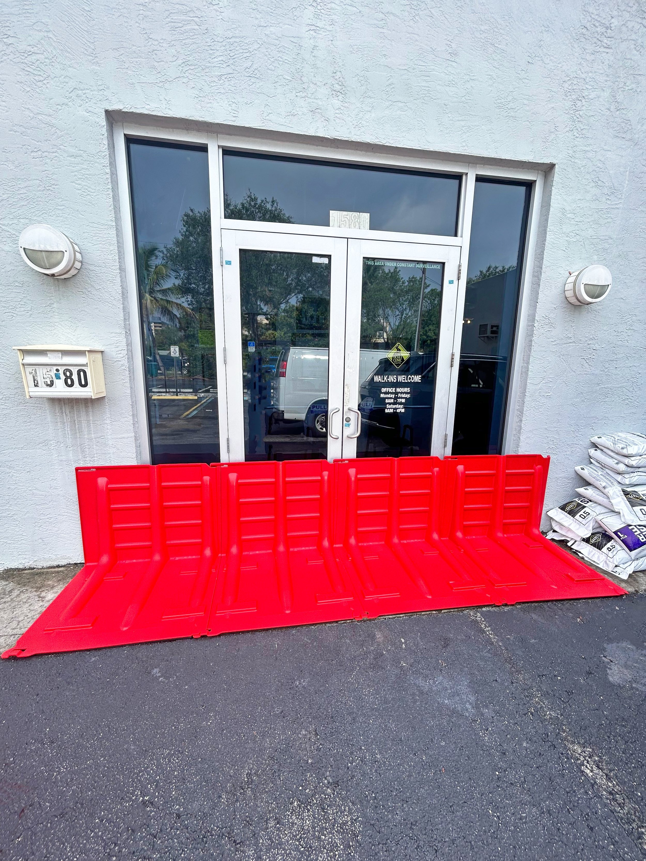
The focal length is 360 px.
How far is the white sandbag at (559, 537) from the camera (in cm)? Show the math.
Edge pixels: (546, 533), (576, 540)
Real span ≈ 30.0 cm
Span in the image = sqrt((576 - 546)^2 + (540 - 533)^2) = 31 px
Distance = focal length * real span / span in the image = 360 * 30.0 / 31 = 348.4 cm
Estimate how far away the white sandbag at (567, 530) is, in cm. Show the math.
Edge pixels: (550, 523), (580, 539)
Real span ≈ 32.7 cm
Span in the image = sqrt((580 - 550)^2 + (539 - 523)^2) = 34 px
Distance = focal length * real span / span in the image = 360 * 32.7 / 34 = 346.2 cm
